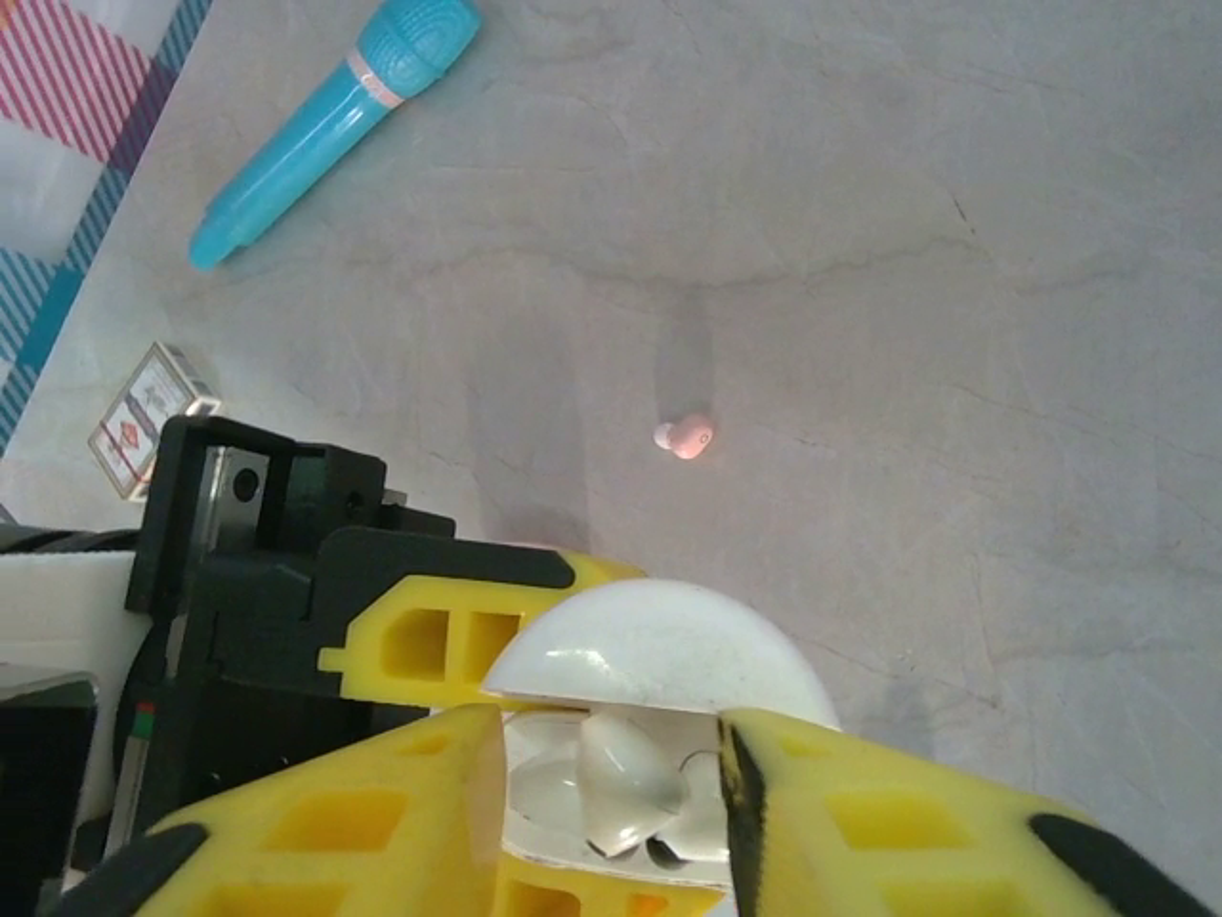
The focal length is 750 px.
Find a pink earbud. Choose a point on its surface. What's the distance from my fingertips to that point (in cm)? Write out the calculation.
Where the fingertips would meet: pixel (613, 744), depth ≈ 9.3 cm
Pink earbud: pixel (682, 438), depth ≈ 33.8 cm
Ahead = object depth - fingertip depth = 33.8 - 9.3 = 24.5 cm
Right of the fingertips ≈ 3.5 cm
Down from the fingertips ≈ -4.5 cm
Straight-line distance = sqrt(ahead^2 + right^2 + down^2) = sqrt(24.5^2 + 3.5^2 + (-4.5)^2) = 25.2 cm
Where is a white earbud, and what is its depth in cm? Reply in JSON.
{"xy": [621, 761], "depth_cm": 9.9}
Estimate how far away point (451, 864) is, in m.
0.069
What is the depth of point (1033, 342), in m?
0.297
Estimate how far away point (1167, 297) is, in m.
0.280
